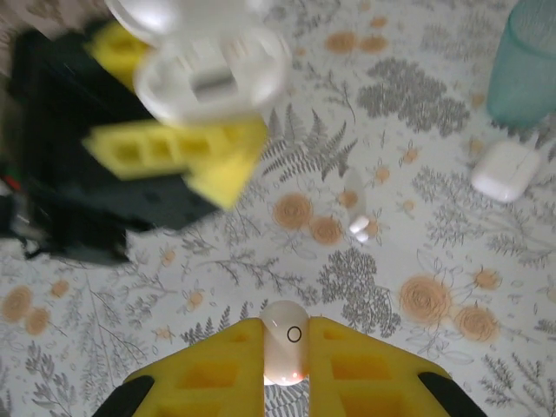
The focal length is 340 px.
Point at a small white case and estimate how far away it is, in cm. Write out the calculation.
Position in the image: (506, 169)
Edge pixels: (488, 196), (521, 145)
Size in the image = √((521 − 488)² + (196 − 145)²) = 61 px
Actual size ≈ 5.7 cm
Distance = focal length × actual size ÷ size in the image = 340 × 5.7 ÷ 61 = 31.8 cm
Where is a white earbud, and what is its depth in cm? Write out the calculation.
Position in the image: (284, 337)
Edge pixels: (284, 301), (284, 385)
Size in the image = 385 − 301 = 84 px
Actual size ≈ 2.4 cm
Distance = focal length × actual size ÷ size in the image = 340 × 2.4 ÷ 84 = 9.7 cm
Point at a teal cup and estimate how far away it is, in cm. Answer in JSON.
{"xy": [530, 61], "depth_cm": 25.6}
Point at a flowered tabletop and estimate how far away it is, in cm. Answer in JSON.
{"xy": [253, 261], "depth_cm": 33.8}
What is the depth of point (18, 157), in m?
0.120
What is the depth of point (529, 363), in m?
0.254
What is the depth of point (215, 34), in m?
0.132
